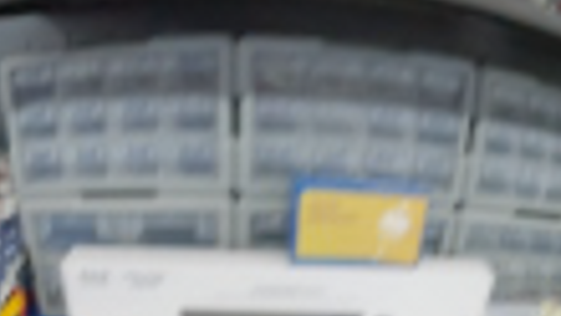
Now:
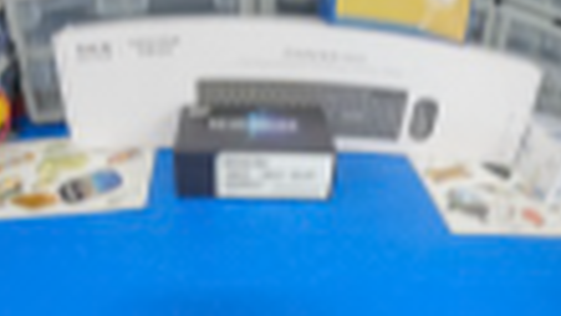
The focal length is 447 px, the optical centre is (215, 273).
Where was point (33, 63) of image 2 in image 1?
[44, 267]
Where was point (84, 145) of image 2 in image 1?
out of view
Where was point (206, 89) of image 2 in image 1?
out of view
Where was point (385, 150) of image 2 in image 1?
out of view
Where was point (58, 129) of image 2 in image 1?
out of view
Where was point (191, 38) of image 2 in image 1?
[175, 275]
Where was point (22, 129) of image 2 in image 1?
out of view
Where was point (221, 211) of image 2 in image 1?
out of view
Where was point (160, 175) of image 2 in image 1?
out of view
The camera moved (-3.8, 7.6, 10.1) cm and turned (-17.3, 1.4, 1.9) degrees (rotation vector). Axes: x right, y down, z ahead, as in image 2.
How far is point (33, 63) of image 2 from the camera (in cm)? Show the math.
Same point in image 1: (44, 267)
Lens distortion: too large to triangulate
Depth ≈ 45.6 cm
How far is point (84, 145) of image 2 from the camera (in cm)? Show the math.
Same point in image 1: out of view, so can't triangulate
Depth ≈ 46.8 cm
